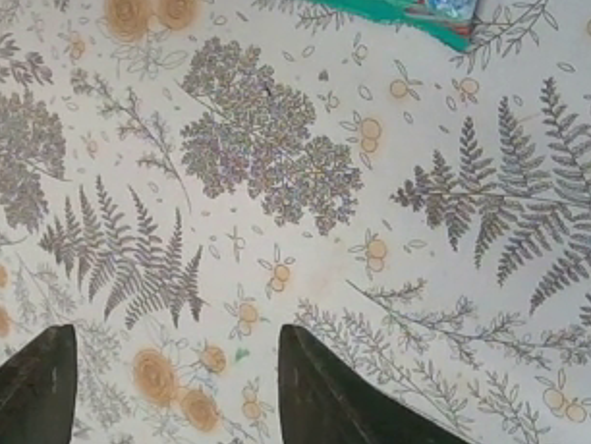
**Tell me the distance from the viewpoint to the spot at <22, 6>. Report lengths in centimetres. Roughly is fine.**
Looks like 51 centimetres.

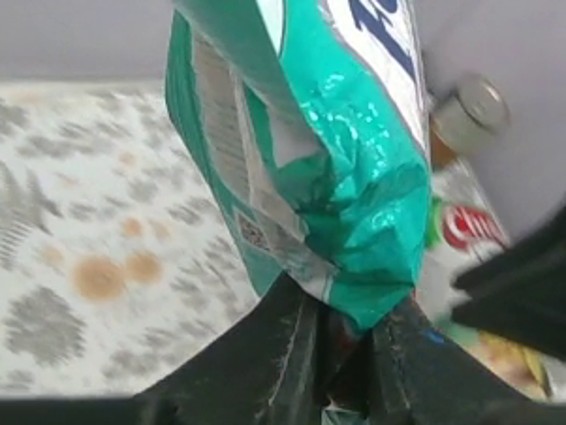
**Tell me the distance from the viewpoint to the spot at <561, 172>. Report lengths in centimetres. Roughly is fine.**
Looks like 88 centimetres.

